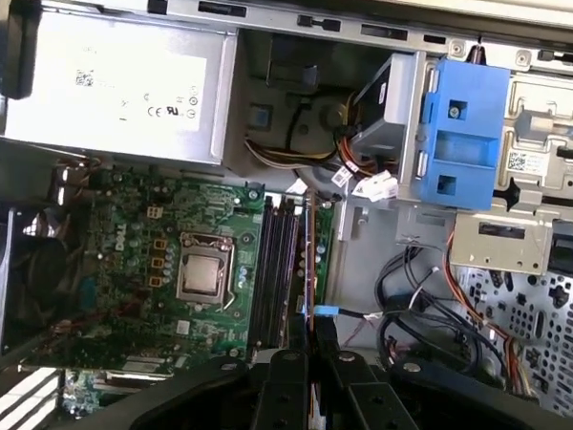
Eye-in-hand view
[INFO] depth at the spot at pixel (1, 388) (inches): 11.0
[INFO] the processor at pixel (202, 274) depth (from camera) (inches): 14.3
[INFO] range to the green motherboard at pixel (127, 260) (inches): 14.2
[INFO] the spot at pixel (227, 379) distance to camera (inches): 3.9
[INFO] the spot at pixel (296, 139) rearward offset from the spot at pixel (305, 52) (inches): 6.1
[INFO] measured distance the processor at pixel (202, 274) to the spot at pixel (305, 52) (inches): 9.0
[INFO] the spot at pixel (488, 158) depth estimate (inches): 8.7
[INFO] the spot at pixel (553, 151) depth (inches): 8.9
